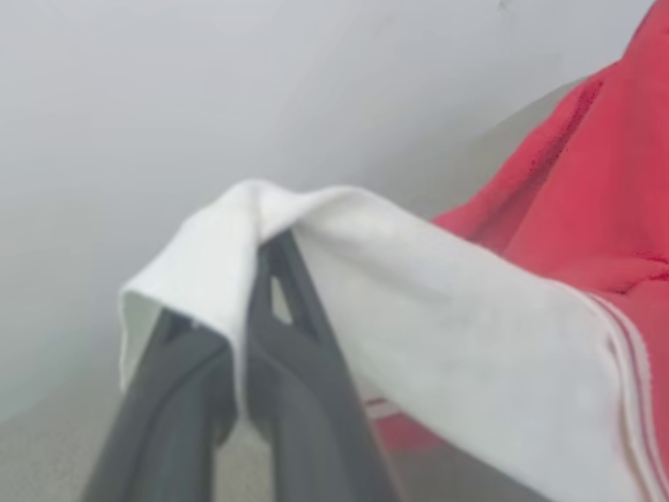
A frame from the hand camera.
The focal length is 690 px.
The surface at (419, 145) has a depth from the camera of 81.1 cm.
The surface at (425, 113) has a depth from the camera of 79.0 cm.
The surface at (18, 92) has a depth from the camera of 52.3 cm.
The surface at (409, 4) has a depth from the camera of 69.8 cm.
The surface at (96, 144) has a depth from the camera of 58.2 cm.
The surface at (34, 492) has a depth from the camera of 44.7 cm.
